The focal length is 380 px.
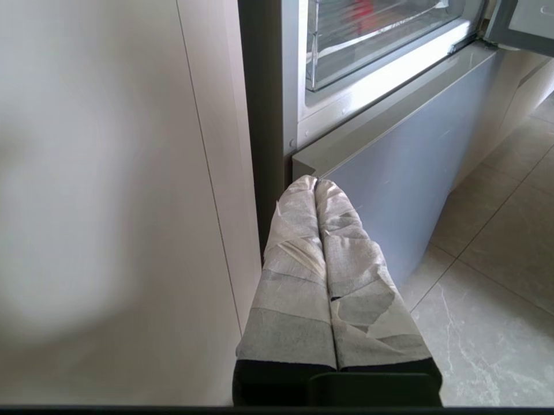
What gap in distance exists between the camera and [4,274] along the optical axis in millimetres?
307

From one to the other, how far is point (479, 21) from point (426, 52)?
0.20 m

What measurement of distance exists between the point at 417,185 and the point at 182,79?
1.927ft

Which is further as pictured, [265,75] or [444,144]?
[444,144]

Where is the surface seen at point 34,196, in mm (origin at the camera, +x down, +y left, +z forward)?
(-8, 190, 294)

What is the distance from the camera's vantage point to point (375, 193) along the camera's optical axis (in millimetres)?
634

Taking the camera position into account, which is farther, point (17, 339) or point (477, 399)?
point (477, 399)

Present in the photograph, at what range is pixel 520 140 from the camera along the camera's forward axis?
1.81 meters

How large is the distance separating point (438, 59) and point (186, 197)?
555 millimetres

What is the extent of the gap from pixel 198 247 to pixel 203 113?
0.18 meters

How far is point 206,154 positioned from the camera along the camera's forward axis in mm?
414

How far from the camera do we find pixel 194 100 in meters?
0.37

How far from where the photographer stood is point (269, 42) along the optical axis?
395 millimetres

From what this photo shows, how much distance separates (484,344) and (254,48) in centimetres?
113.0

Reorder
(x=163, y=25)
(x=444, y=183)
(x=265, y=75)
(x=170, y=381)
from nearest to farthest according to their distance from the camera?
(x=163, y=25)
(x=265, y=75)
(x=170, y=381)
(x=444, y=183)

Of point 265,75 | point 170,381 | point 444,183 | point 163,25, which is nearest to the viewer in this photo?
point 163,25

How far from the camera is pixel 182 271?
482mm

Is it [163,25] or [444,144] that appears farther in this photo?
[444,144]

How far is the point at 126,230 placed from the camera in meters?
0.38

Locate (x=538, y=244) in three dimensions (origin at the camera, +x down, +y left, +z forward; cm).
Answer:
(13.8, -96.9, 137.3)

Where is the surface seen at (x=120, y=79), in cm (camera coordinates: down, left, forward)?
(-10.2, 12.4, 30.0)

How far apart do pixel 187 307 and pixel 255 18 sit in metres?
0.38

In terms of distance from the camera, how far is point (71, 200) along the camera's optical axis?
319 millimetres
